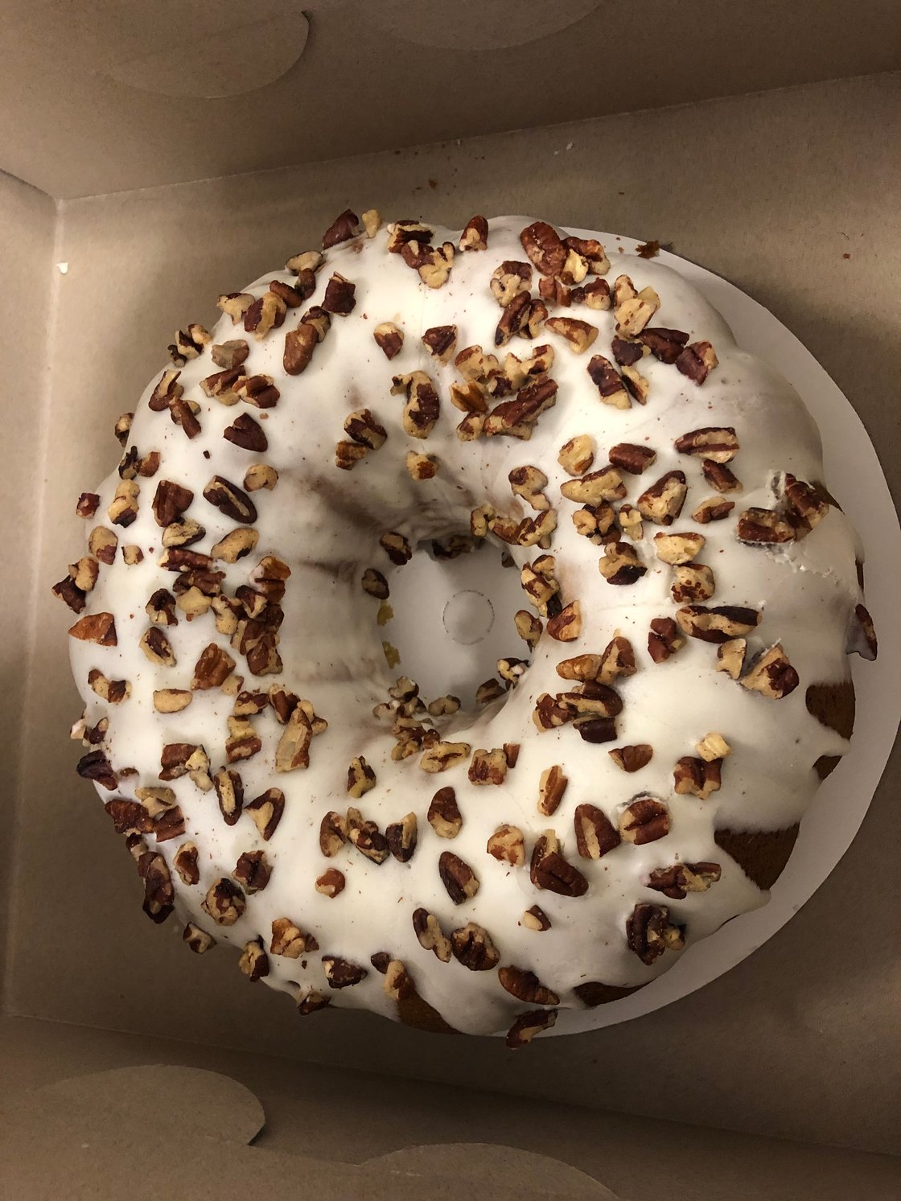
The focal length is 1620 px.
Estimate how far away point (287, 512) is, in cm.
56.7
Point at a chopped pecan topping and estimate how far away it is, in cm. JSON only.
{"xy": [684, 879], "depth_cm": 49.7}
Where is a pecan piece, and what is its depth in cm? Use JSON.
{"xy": [716, 623], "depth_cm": 49.3}
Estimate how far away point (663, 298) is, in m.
0.530
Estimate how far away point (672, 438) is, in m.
0.509
